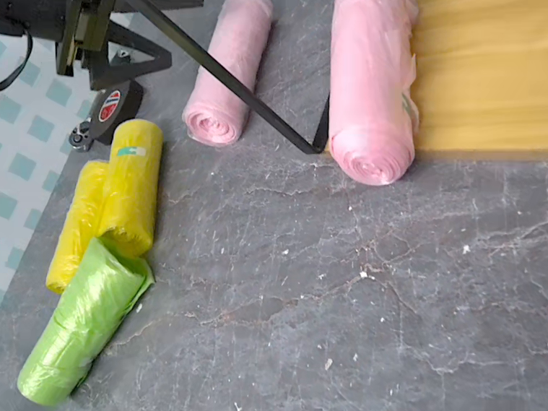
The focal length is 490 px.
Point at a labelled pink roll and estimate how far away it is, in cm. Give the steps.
Location: (375, 115)
Edges: (330, 68), (415, 69)
Span in pixels = sqrt((415 - 330)^2 + (69 - 68)^2) = 85 px
True span ≈ 5.0 cm
Depth = focal length * true span / span in pixels = 490 * 5.0 / 85 = 28.8 cm
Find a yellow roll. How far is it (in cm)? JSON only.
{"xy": [134, 163], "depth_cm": 47.8}
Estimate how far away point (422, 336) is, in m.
0.26
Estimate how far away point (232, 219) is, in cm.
40.4
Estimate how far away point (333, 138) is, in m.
0.27
